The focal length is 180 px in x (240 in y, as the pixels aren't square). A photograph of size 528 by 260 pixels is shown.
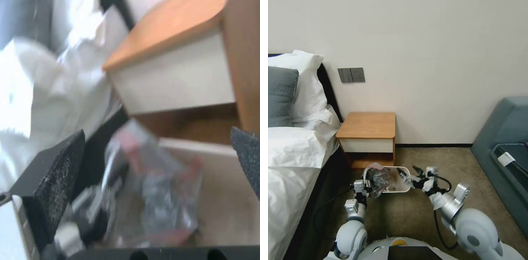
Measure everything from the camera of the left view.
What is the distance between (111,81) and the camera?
2.028ft

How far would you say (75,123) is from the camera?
1.815ft

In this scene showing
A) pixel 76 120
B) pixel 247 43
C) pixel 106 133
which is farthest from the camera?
pixel 106 133

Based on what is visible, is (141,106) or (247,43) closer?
(247,43)

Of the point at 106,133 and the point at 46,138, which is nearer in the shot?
the point at 46,138

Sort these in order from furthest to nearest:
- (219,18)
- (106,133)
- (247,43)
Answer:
(106,133) > (247,43) > (219,18)

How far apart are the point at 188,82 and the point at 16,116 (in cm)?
37.6

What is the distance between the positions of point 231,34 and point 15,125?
1.414 ft

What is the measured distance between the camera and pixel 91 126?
2.065 feet

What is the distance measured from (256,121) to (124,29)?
580mm

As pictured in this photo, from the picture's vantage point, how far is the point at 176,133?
0.808m

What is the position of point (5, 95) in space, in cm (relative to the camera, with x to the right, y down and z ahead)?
(-22.3, -4.7, 33.0)

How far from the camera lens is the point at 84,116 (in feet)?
2.018

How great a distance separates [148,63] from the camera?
47.7 centimetres

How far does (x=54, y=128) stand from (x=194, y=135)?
0.545m

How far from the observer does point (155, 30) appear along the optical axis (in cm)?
50.4

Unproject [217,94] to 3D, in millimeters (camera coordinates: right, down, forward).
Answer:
(212, -65, 411)

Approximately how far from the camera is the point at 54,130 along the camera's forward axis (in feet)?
1.664

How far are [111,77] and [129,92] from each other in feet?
0.235

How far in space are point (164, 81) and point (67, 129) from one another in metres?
0.304

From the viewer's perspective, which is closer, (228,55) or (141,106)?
(228,55)

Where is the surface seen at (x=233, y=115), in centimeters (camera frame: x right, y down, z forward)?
(42.1, -4.5, 68.3)

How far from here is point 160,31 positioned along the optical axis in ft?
1.517
